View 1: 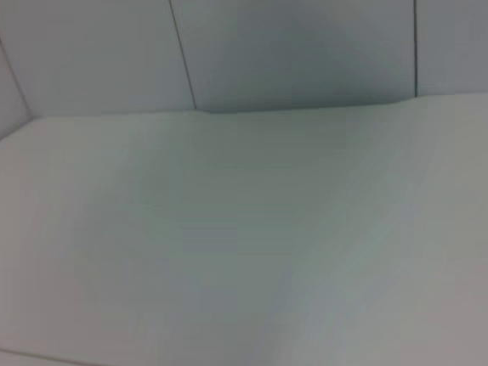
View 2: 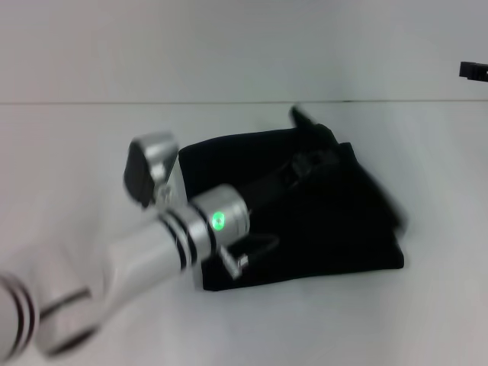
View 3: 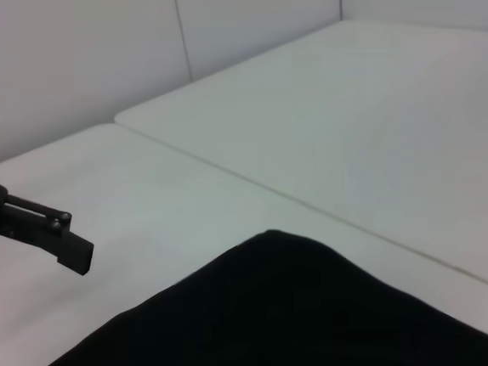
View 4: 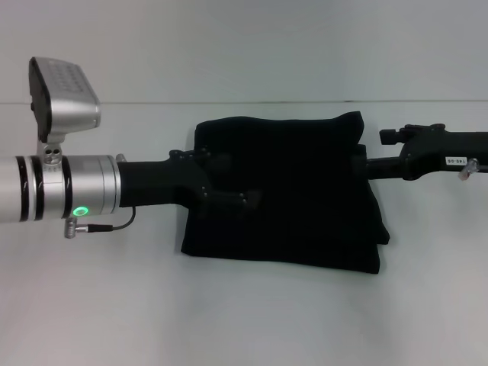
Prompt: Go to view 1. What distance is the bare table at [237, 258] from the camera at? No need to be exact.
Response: 556 mm.

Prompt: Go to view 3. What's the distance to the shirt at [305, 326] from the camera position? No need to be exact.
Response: 369 mm.

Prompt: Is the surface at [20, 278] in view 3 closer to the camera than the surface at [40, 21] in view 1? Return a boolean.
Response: True

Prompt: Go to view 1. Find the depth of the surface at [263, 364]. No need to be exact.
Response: 420 mm.

